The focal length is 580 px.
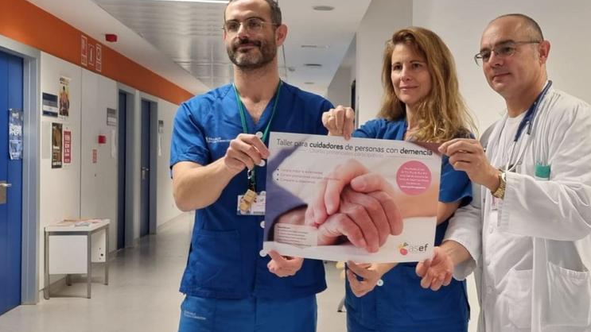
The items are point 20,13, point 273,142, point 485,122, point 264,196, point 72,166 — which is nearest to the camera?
point 273,142

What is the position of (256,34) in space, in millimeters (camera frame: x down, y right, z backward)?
(-383, -113, -1705)

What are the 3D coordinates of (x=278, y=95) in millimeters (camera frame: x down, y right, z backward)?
(-219, -54, -1813)

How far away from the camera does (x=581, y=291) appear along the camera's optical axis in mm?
1556

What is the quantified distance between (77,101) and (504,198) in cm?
598

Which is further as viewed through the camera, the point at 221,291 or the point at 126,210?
the point at 126,210

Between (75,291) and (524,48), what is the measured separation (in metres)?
5.37

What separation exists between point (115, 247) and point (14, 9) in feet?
13.0

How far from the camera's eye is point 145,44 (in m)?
7.78

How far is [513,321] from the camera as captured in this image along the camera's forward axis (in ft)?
5.46

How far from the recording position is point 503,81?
1.75 m

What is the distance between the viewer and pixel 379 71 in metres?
6.06

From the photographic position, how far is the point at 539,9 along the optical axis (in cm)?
283

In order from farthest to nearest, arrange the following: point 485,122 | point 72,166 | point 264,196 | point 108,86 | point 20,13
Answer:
point 108,86 → point 72,166 → point 20,13 → point 485,122 → point 264,196

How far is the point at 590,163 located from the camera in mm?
1481

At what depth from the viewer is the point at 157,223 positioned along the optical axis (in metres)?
10.6

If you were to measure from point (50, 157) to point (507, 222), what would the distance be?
5.28m

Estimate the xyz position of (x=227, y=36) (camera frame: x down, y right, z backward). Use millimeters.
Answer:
(-384, -200, -1733)

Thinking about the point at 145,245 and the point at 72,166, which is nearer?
the point at 72,166

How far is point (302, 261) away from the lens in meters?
1.64

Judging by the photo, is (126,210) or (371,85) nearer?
(371,85)

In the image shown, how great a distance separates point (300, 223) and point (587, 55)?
205cm

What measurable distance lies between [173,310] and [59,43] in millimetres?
3126
